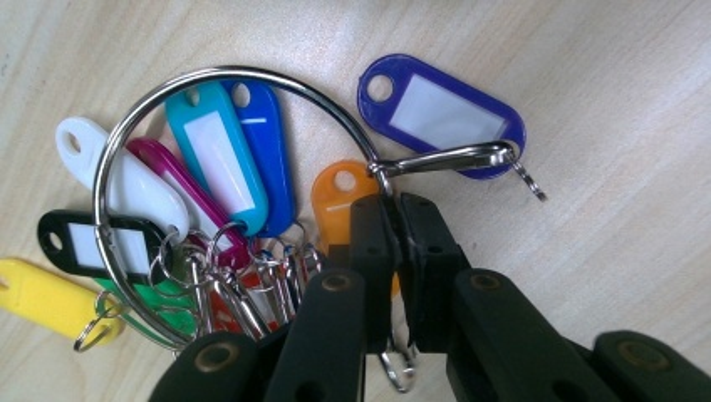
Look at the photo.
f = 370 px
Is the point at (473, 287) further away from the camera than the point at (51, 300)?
no

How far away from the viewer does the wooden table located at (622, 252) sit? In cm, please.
roughly 11.1 cm

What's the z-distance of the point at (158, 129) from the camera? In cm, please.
roughly 10.6 cm

